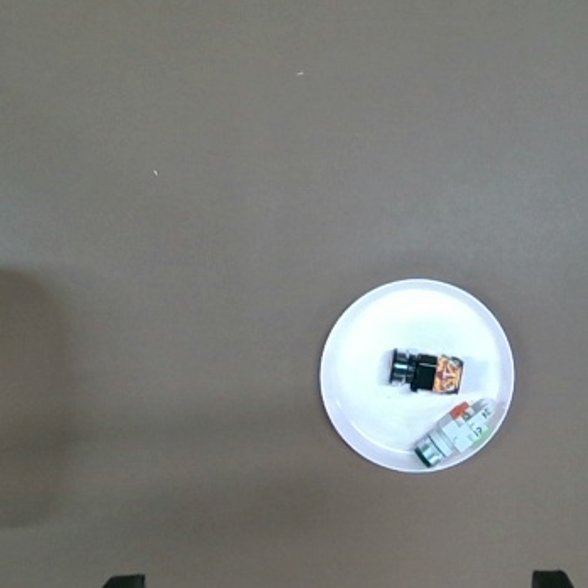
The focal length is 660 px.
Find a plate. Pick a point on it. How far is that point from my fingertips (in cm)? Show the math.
Where the fingertips would meet: at (339, 585), depth ≈ 16.4 cm
Plate: at (409, 315), depth ≈ 63.1 cm
Forward = object depth - fingertip depth = 63.1 - 16.4 = 46.7 cm
Right of the fingertips ≈ 3.7 cm
Down from the fingertips ≈ -9.1 cm
Distance = sqrt(forward^2 + right^2 + down^2) = sqrt(46.7^2 + 3.7^2 + (-9.1)^2) = 47.7 cm
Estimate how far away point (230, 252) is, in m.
0.632
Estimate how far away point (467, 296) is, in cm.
62.2
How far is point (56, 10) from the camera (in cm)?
61.6
